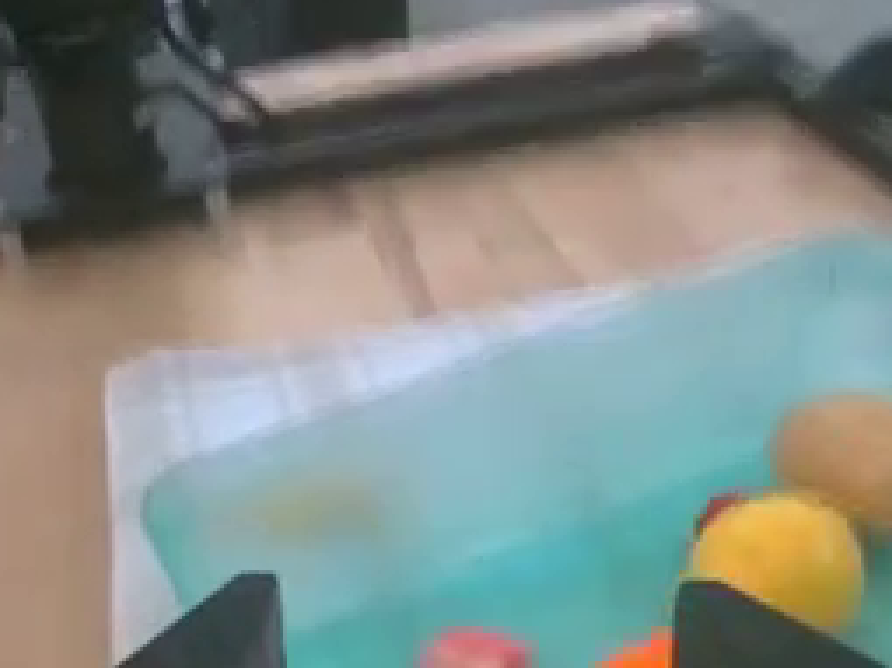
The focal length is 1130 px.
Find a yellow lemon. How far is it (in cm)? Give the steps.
Position in the image: (778, 547)
Opposite edges: (710, 522), (863, 583)
Size in pixels = √((863 − 710)² + (583 − 522)²) = 165 px
True size ≈ 4.3 cm
Depth = focal length × true size / size in pixels = 1130 × 4.3 / 165 = 29.4 cm
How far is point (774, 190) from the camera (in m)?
0.540
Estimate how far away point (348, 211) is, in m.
0.569
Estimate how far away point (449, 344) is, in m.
0.461
